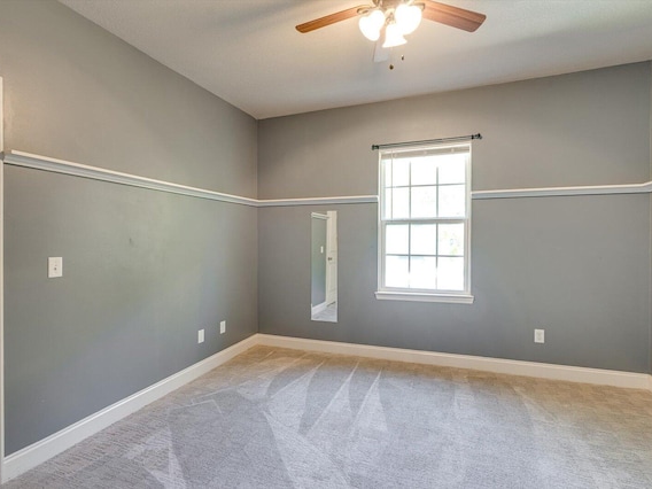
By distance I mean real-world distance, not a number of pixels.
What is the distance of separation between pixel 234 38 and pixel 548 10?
2.10 m

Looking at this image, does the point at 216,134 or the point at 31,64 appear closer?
the point at 31,64

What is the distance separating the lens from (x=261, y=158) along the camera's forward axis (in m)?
4.05

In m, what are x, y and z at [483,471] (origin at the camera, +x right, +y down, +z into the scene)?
(0.88, 1.26, 1.84)

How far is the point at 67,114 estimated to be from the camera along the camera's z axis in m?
2.11

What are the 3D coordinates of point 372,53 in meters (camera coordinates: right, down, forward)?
(0.37, -1.50, 2.60)

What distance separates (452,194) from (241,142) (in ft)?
7.78

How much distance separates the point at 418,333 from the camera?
3.43m

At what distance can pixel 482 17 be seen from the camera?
160cm

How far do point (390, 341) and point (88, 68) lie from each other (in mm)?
3413

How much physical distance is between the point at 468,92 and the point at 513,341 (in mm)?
2428

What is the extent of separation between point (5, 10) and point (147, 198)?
1257 millimetres

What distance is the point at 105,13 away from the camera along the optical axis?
7.09 feet

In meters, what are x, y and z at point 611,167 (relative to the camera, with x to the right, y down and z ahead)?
(2.45, -0.66, 2.82)

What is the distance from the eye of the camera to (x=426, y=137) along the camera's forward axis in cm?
336

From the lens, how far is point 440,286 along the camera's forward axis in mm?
3380

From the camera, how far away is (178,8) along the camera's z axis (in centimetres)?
213

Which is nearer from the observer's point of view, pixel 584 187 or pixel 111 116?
pixel 111 116

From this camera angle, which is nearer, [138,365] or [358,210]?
[138,365]

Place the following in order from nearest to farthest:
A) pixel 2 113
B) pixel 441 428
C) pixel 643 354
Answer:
1. pixel 2 113
2. pixel 441 428
3. pixel 643 354

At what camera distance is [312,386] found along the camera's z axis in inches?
114

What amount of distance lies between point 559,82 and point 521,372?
266 centimetres

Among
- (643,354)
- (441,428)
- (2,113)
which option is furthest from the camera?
(643,354)
